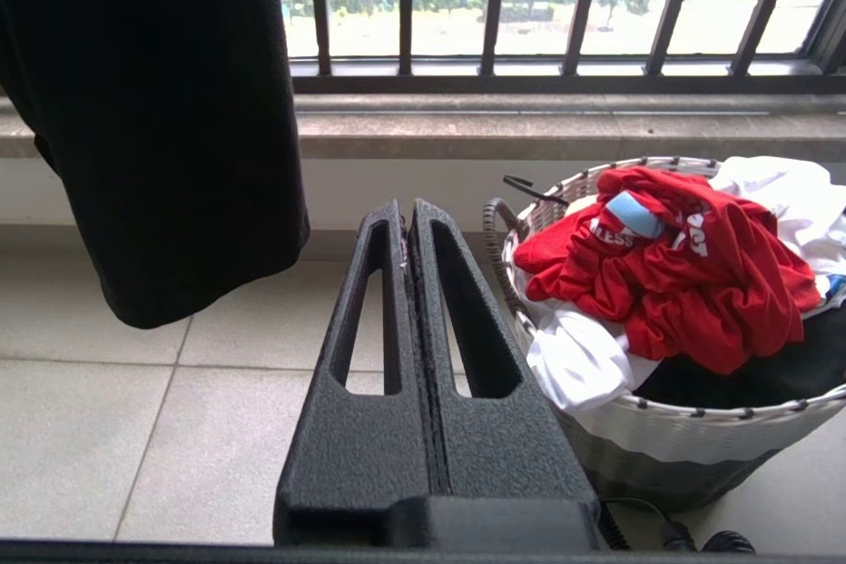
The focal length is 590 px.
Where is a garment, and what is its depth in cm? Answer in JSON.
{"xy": [668, 261], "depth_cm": 50.3}
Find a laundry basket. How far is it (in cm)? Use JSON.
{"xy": [668, 456], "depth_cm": 54.8}
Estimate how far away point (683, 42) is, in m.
0.914
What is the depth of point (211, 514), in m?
0.759
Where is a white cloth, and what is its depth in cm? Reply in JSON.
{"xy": [588, 371], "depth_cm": 49.8}
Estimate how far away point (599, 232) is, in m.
0.536
